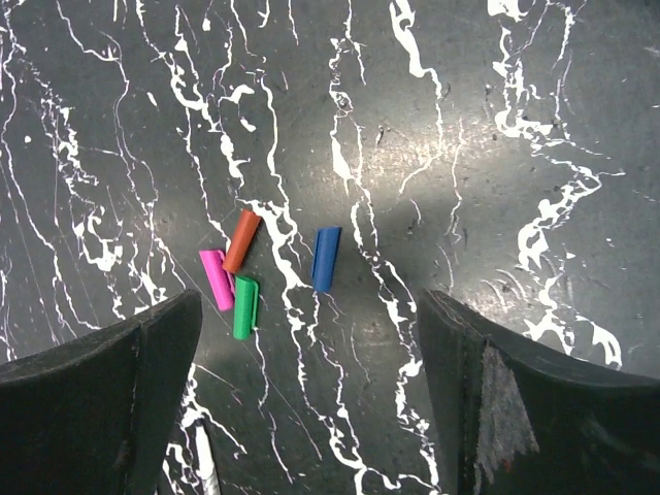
Which of left or right would make the claim 'the magenta cap seen at column 221, row 281 isn't on the gripper's ___' a lie, judging by the camera view? Return JSON.
Answer: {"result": "left"}
Scanning the photo from the right edge inward, does the blue cap seen at column 326, row 246 show up earlier than the magenta cap seen at column 221, row 281? Return JSON.
Answer: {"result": "yes"}
